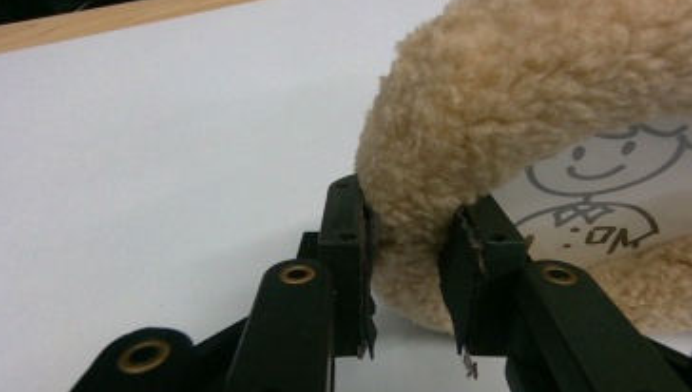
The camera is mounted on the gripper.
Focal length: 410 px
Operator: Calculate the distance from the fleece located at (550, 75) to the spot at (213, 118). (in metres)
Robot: 0.197 m
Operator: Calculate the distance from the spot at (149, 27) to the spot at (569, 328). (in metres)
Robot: 0.336 m
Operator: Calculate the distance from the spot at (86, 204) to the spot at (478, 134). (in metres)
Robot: 0.188 m
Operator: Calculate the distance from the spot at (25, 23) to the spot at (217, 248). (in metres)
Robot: 0.273 m
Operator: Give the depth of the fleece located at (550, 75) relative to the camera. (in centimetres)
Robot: 7.7 cm
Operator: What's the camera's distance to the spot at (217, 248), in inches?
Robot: 7.1 in
